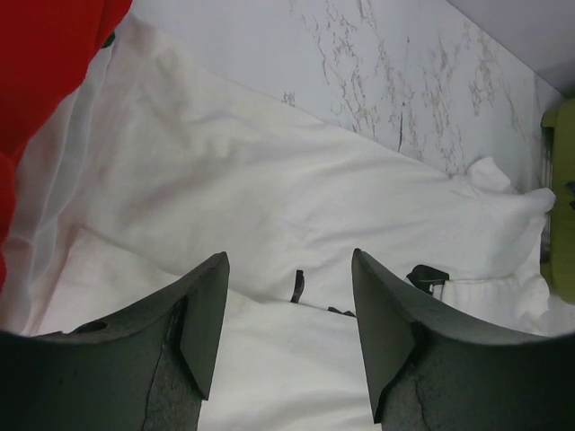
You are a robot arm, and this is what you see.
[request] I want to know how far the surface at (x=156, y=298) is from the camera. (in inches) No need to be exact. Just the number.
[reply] 4
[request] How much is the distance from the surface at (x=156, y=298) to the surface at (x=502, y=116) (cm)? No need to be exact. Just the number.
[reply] 60
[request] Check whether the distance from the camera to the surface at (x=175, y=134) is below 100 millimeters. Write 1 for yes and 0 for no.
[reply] 0
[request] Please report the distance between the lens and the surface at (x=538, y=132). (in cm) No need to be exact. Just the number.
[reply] 60
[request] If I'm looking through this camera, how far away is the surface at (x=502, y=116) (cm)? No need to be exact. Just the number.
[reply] 54
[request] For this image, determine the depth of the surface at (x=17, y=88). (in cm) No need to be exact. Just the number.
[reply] 10
